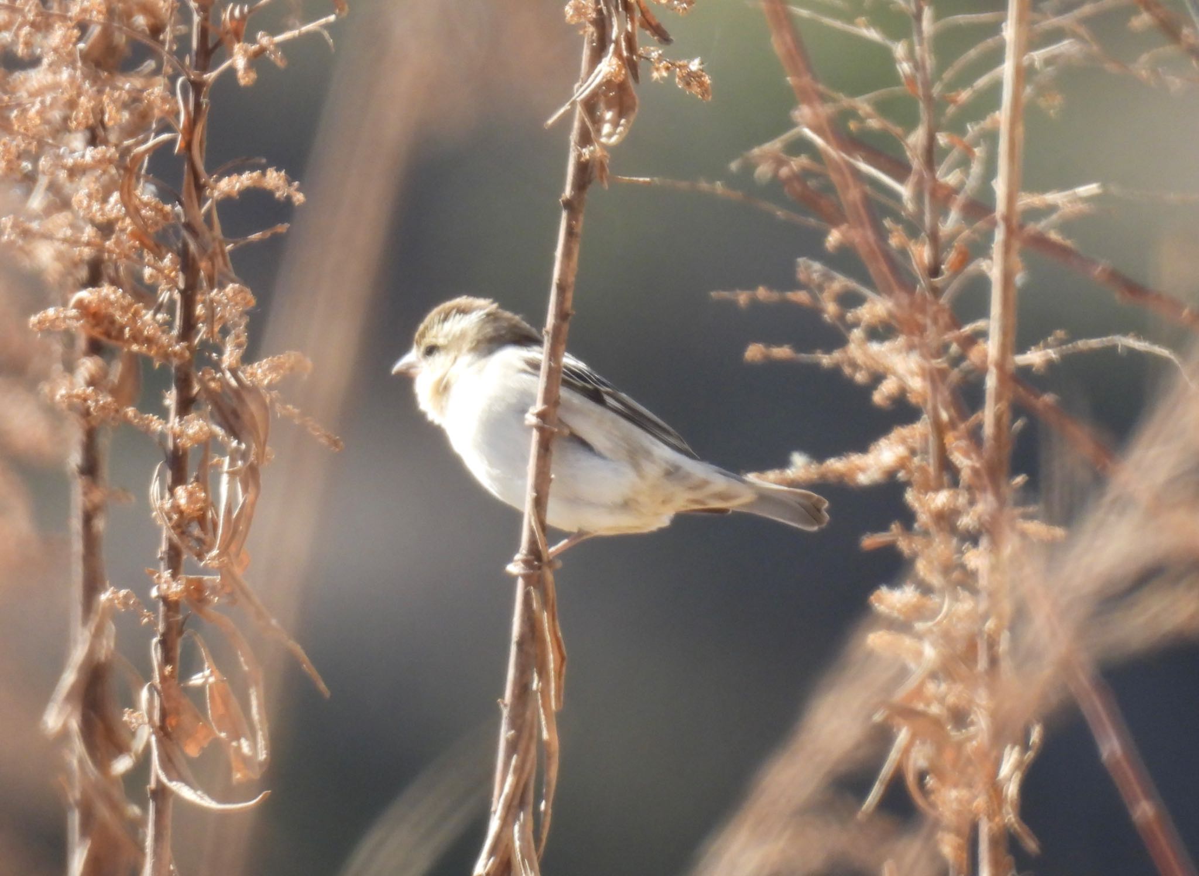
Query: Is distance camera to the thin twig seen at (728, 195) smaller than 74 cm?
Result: Yep.
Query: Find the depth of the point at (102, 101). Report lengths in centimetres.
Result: 59.0 cm.
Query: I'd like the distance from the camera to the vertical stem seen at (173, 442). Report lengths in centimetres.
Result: 59.7 cm.
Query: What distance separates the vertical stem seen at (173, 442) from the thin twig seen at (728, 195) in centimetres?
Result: 17.1 cm.
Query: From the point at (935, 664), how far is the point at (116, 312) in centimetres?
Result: 25.3 cm.
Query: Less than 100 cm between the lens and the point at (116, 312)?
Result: Yep.
